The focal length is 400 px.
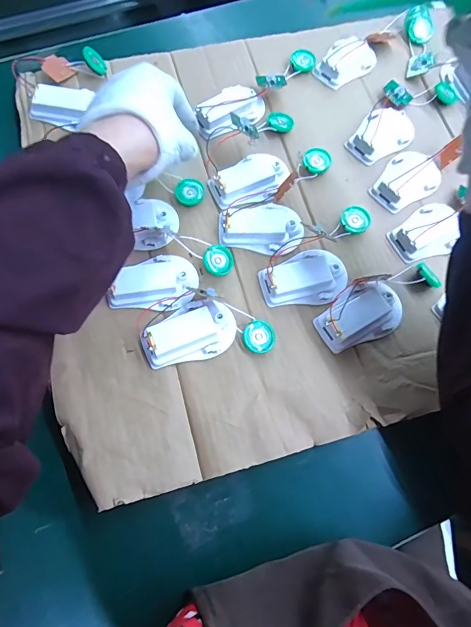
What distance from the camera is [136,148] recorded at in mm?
263

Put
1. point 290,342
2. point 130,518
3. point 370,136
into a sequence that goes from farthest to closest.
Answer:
point 370,136, point 290,342, point 130,518

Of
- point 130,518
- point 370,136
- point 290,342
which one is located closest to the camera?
point 130,518

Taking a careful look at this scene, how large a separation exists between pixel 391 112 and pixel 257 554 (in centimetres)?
44.1

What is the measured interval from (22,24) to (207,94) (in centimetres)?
130.4

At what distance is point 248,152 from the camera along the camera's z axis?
0.412 meters

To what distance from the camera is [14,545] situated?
1.005 ft

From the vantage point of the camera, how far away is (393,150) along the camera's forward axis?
41.8 cm

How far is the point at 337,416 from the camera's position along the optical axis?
1.083ft

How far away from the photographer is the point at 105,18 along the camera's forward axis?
4.562 feet

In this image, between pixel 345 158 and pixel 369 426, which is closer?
pixel 369 426

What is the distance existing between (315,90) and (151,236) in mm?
256

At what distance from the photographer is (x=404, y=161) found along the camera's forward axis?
0.412 metres

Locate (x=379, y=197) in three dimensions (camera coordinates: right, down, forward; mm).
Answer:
(145, -117, 400)

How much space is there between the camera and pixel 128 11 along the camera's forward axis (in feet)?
4.545

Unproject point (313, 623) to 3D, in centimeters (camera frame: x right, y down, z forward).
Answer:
(4.1, 16.1, 20.6)

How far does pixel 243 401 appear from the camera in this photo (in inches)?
12.86

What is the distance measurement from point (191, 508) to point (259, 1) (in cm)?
58.2

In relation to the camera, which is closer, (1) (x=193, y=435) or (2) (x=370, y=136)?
(1) (x=193, y=435)

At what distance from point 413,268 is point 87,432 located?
1.035ft

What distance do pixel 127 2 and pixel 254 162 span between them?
1374 mm

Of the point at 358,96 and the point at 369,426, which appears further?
the point at 358,96

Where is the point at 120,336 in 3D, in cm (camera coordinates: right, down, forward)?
(-9.9, 2.0, 34.1)
